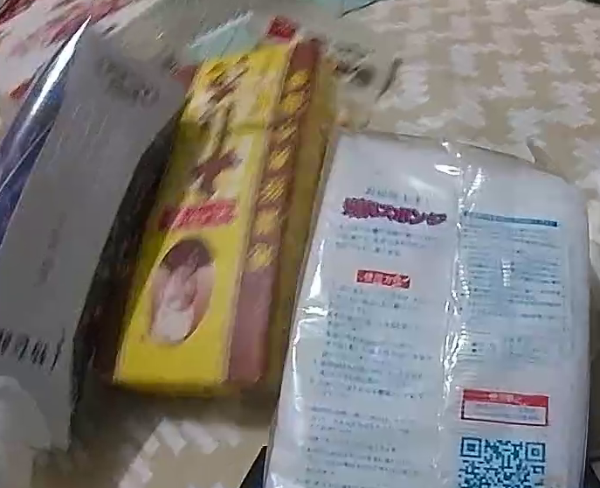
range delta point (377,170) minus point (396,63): -17.3 cm
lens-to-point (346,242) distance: 11.1 cm
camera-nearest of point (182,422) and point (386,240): point (386,240)
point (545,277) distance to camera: 10.3 cm
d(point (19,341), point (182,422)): 5.6 cm
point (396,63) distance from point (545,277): 21.8 cm
